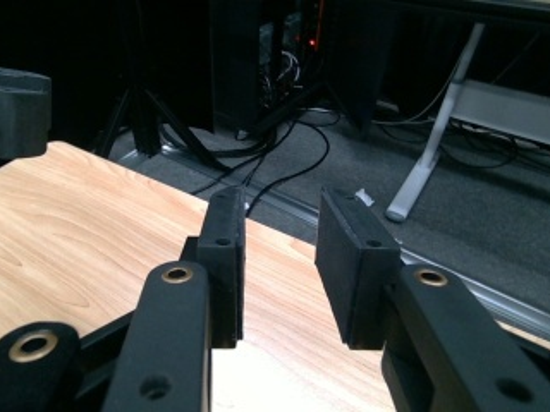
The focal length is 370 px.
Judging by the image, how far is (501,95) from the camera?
1304mm

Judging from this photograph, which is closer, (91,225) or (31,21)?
(91,225)

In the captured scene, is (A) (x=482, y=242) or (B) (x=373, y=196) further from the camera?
(B) (x=373, y=196)

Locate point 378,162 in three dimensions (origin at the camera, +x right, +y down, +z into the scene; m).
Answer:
(0.441, -0.187, 1.623)

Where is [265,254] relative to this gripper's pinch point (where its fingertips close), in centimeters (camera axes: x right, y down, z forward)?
(-1.2, 4.5, 28.1)

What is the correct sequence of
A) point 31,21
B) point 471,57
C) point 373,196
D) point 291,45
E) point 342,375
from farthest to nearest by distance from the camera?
1. point 291,45
2. point 373,196
3. point 471,57
4. point 31,21
5. point 342,375

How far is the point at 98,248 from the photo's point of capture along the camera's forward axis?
1.281ft

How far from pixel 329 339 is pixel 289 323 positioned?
0.036 metres

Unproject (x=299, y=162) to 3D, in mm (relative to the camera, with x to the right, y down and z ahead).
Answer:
(103, -187, 1602)

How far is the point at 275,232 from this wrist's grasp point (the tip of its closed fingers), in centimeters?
30.6

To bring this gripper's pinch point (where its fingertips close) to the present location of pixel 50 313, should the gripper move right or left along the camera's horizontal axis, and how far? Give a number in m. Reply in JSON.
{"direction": "left", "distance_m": 0.208}

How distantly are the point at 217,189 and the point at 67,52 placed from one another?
68.2cm

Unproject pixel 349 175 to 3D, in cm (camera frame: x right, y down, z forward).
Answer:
(30.1, -12.2, 153.9)

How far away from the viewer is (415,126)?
186.6 centimetres

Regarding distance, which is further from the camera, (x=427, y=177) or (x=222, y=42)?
(x=427, y=177)

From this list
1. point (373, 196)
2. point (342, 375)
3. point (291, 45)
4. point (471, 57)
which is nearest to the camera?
point (342, 375)

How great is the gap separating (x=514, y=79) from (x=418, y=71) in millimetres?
385

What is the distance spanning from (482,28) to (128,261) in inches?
50.74

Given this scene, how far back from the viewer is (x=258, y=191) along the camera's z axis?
1432 millimetres

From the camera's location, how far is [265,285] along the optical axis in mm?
364

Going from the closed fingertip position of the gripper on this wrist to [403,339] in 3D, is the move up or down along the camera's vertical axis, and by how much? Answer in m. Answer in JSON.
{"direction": "down", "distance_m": 0.019}

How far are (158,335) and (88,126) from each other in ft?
4.845

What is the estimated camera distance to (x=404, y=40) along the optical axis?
1.721 meters

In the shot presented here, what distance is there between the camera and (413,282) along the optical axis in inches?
2.67

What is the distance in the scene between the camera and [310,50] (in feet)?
6.020

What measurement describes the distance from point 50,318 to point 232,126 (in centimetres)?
132.1

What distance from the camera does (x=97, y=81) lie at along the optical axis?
1307 millimetres
